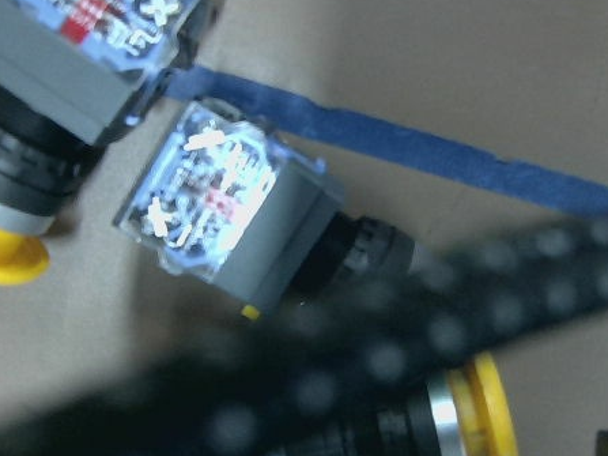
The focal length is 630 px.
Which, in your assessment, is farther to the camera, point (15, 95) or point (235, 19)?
point (235, 19)

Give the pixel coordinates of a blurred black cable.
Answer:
(520,300)

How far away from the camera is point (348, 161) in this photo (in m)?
0.165

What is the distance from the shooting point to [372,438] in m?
0.152

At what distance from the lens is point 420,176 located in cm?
16.6

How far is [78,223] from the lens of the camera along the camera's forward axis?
16.8 centimetres

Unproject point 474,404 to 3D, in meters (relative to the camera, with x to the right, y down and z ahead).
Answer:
(0.041, 0.042, 0.149)

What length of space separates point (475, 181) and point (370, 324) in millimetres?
51

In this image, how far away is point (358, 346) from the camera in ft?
0.470

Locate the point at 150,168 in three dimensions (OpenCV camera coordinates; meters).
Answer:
(-0.033, -0.013, 0.138)

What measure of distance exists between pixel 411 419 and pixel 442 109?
78 millimetres

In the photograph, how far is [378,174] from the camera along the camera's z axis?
16.6 cm

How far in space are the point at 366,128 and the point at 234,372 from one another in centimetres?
6.9

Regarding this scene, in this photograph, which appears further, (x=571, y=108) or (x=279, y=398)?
(x=571, y=108)

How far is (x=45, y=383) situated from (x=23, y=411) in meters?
0.011

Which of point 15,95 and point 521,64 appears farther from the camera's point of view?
point 521,64

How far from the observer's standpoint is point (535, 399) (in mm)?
182

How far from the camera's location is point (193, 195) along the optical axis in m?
0.138
